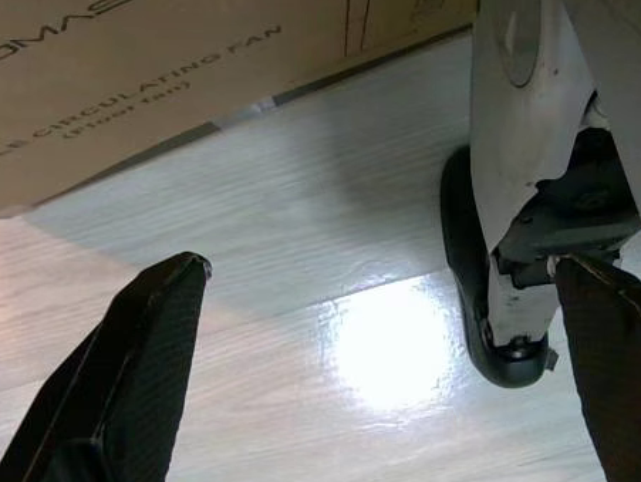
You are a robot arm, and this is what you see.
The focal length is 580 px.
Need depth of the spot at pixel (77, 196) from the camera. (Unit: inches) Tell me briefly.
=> 19.1 inches.
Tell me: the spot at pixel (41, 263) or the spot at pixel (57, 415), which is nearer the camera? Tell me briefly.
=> The closer one is the spot at pixel (57, 415).
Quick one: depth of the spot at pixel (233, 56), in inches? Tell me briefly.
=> About 10.5 inches.
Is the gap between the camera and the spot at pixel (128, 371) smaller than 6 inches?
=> Yes
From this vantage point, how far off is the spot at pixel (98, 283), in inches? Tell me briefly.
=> Depth: 19.6 inches.
